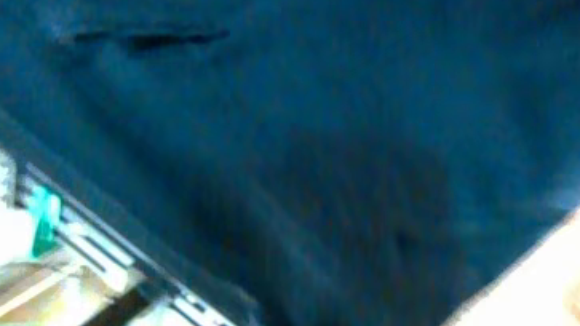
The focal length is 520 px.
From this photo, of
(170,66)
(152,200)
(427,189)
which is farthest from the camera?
(152,200)

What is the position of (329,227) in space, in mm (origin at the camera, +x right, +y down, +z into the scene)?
(23, 37, 294)

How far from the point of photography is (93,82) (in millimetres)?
319

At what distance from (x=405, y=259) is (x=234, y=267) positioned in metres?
0.108

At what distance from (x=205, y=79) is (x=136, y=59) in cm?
4.4

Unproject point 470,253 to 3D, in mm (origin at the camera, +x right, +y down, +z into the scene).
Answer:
(99, 49, 274)

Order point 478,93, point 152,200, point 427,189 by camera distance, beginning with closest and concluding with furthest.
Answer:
point 478,93
point 427,189
point 152,200

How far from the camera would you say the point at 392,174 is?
27.1cm

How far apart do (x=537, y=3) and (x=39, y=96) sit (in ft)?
0.927

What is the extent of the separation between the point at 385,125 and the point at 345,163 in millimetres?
31

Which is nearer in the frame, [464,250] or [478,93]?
[478,93]

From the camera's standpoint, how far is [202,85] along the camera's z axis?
0.970ft

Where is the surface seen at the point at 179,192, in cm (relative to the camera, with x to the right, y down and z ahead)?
(-6.6, 1.9, 32.1)

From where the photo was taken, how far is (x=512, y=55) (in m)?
0.229

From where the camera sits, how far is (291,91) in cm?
27.7

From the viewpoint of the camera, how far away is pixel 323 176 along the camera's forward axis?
0.286m

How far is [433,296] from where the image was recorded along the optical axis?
293 mm

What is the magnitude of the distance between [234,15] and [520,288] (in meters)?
0.215

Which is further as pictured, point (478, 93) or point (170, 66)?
point (170, 66)

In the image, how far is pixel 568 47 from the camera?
0.719 ft

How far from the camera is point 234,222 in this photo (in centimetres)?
31.4

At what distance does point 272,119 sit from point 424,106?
0.270 ft

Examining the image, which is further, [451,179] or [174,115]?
[174,115]
